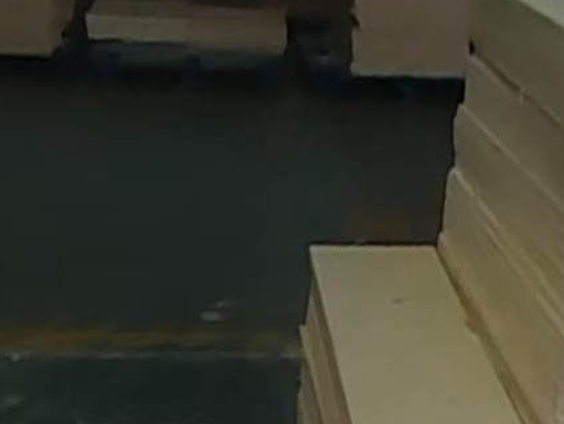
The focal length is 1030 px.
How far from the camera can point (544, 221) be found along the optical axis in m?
1.353

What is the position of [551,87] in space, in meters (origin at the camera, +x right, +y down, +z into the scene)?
(0.361, -0.166, 1.388)

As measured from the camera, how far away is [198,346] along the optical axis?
272.6cm

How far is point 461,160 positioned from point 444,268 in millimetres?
191

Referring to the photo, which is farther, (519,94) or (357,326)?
(357,326)

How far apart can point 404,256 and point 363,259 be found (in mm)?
70

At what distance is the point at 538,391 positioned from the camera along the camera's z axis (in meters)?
1.253

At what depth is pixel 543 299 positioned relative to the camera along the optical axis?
1307 mm

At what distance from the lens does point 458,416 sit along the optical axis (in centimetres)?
130.9

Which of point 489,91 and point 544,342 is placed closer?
point 544,342

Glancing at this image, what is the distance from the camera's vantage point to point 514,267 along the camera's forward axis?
1.378 metres

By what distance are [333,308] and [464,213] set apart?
250 millimetres

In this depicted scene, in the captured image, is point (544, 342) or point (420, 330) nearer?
point (544, 342)

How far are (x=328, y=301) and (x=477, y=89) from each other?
39.7 cm

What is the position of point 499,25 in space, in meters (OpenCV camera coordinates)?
(0.285, -0.243, 1.362)

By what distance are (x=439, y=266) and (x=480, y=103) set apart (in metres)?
0.294

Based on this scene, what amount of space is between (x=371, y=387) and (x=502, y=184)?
0.334 metres

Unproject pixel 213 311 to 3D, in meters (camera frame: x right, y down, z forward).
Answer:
(-0.195, 0.282, 2.941)

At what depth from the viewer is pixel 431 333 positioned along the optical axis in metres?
1.527

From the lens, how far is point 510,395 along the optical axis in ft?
4.366

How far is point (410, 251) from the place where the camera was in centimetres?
170.0
